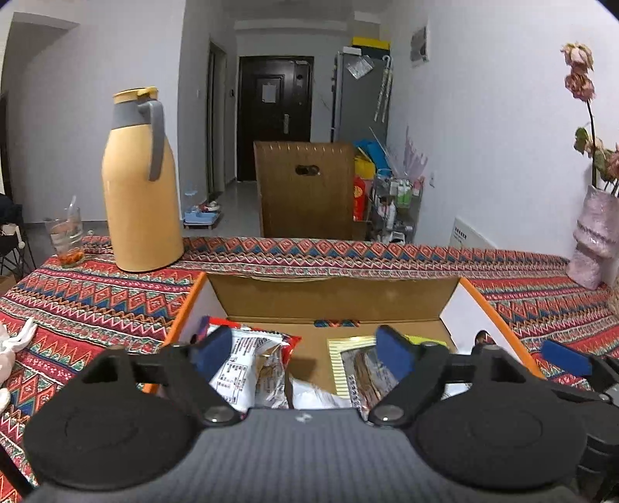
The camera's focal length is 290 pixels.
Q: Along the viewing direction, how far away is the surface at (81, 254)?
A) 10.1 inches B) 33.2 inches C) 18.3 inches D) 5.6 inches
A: C) 18.3 inches
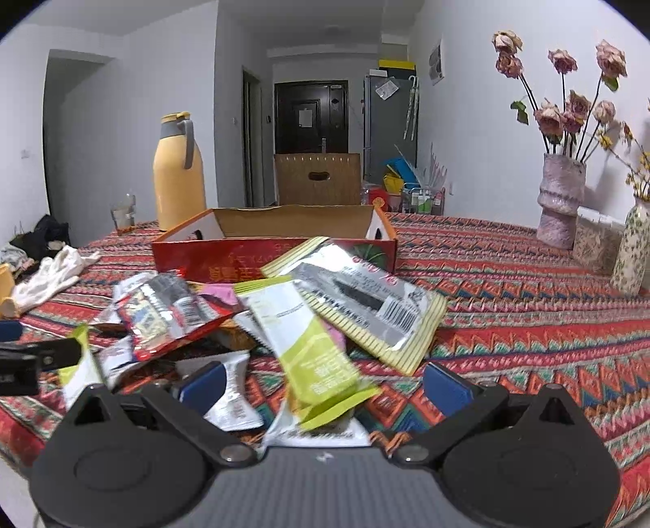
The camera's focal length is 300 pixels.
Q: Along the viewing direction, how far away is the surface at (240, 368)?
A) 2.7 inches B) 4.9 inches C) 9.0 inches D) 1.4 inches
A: C) 9.0 inches
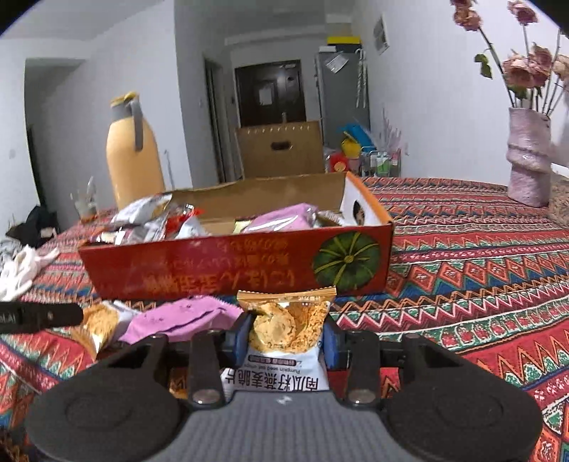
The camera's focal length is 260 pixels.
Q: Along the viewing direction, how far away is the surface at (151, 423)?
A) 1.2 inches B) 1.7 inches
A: B) 1.7 inches
